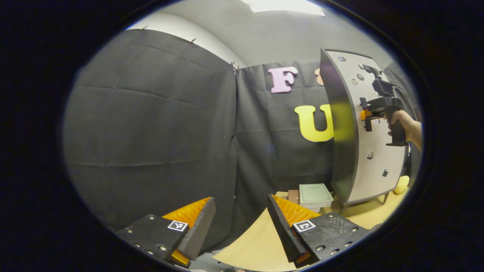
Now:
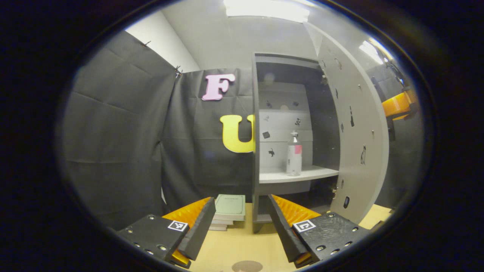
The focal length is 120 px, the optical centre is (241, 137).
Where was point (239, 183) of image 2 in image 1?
[316, 172]
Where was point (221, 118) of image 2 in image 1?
[296, 109]
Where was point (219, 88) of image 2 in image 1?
[285, 81]
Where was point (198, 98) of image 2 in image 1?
[267, 91]
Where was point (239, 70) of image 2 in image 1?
[297, 63]
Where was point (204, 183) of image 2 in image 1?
[281, 175]
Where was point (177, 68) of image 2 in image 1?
[231, 64]
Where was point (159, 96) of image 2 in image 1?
[225, 91]
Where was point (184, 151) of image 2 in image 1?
[262, 144]
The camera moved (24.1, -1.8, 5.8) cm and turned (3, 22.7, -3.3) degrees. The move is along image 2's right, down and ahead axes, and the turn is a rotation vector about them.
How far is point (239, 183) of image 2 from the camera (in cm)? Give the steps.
Match in image 1: (316, 172)
Lens distortion: too large to triangulate
Depth by eye ≈ 86.6 cm
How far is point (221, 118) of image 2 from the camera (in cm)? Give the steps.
Match in image 1: (296, 109)
Lens distortion: too large to triangulate
Depth by eye ≈ 95.0 cm
